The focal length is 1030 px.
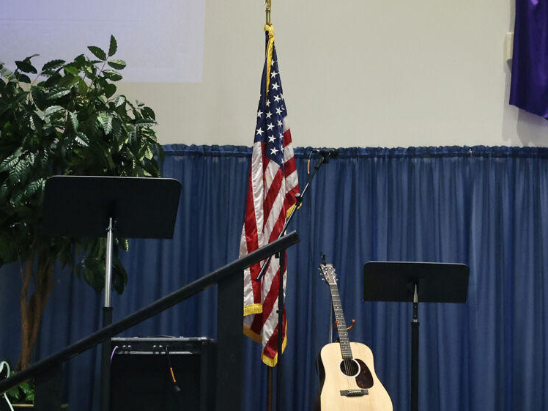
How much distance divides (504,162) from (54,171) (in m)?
2.53

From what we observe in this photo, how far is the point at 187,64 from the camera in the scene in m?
6.36

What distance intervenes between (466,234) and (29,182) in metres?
2.44

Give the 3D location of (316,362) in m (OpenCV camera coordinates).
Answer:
(0.23, 0.83, 5.54)

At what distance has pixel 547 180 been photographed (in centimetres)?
594

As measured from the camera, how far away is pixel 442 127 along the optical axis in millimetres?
6162

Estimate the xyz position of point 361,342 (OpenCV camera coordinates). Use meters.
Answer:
(0.50, 0.79, 5.94)

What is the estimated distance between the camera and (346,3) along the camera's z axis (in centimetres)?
632

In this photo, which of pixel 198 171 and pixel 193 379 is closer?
pixel 193 379

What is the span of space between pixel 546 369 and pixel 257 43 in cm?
260

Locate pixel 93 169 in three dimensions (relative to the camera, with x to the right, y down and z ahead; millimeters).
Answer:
(-917, -188, 5482)

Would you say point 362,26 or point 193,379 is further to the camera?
point 362,26

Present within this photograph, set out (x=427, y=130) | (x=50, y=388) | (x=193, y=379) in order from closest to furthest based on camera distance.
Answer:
(x=50, y=388) → (x=193, y=379) → (x=427, y=130)

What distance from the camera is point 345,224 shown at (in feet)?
19.9

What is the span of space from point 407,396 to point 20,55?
121 inches

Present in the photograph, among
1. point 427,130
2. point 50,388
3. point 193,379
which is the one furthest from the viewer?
point 427,130

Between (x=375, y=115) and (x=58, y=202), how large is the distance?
9.25 feet

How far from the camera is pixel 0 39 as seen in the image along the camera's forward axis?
21.1 ft

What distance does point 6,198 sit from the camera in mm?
5345

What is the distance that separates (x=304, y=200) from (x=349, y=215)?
0.28 metres

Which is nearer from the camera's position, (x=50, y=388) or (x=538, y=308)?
(x=50, y=388)

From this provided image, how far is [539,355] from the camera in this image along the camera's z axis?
5783 millimetres

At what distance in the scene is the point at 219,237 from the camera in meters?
6.14
